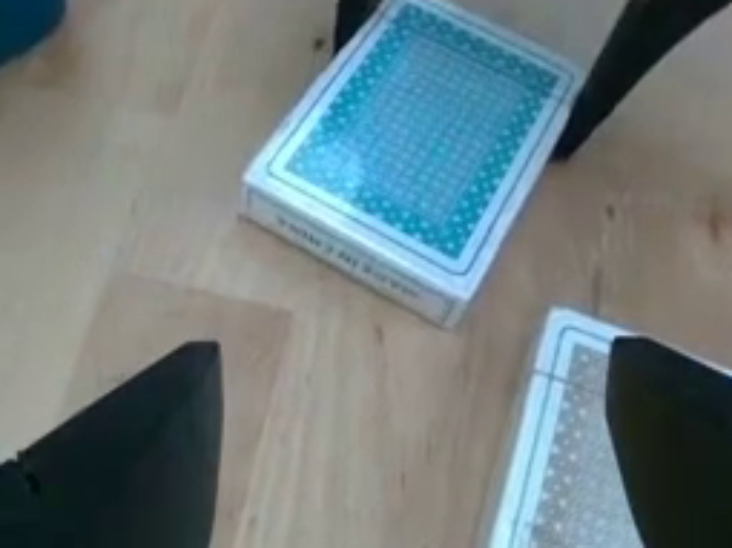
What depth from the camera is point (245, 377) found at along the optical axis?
0.753ft

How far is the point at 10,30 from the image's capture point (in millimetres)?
249

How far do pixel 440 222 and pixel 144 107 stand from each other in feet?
0.304

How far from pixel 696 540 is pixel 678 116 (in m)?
0.228

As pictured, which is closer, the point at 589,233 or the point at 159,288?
the point at 159,288

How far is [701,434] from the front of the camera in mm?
87

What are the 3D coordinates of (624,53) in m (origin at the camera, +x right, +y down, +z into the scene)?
(0.069, -0.059, 0.249)

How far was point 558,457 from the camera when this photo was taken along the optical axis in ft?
0.696

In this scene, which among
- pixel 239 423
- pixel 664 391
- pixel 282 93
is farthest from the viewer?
pixel 282 93

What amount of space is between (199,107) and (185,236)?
4.4 centimetres

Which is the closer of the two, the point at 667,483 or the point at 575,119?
the point at 667,483

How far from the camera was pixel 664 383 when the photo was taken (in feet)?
0.310

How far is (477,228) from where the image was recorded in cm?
24.0

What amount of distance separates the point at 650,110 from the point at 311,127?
0.115 m

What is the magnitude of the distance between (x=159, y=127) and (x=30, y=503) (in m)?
0.204

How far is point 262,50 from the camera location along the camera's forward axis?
28.1cm

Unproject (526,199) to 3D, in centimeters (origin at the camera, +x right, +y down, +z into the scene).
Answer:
(4.6, -2.2, 26.9)

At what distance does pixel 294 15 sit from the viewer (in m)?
0.289

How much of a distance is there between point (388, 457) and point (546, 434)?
0.038 m

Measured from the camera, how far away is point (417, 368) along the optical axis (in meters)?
0.238

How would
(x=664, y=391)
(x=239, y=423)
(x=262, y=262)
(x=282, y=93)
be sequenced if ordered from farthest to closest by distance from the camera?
(x=282, y=93), (x=262, y=262), (x=239, y=423), (x=664, y=391)

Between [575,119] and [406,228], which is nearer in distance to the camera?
[406,228]

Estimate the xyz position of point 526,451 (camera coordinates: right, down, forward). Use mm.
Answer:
(35, 39, 212)
